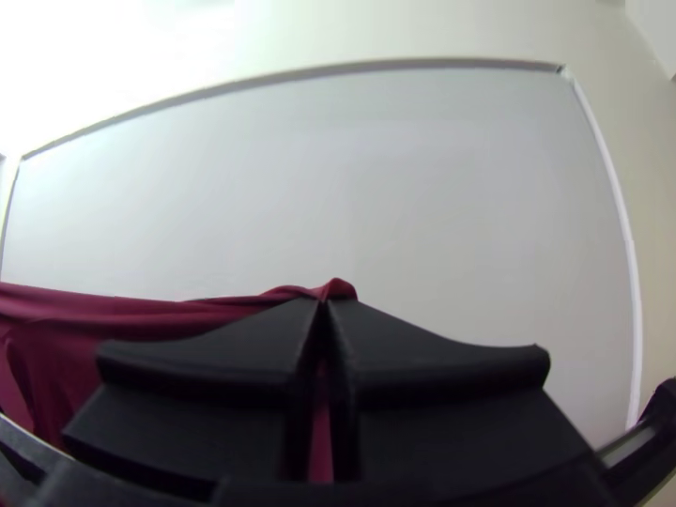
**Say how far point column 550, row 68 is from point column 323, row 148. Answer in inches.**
Roughly 24.6 in.

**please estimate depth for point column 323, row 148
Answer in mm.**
Roughly 598 mm.

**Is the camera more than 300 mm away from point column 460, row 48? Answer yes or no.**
Yes.

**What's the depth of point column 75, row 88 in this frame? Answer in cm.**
Roughly 74.0 cm.

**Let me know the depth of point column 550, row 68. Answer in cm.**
Roughly 58.0 cm.

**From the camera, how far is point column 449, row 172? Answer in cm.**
Roughly 56.6 cm.

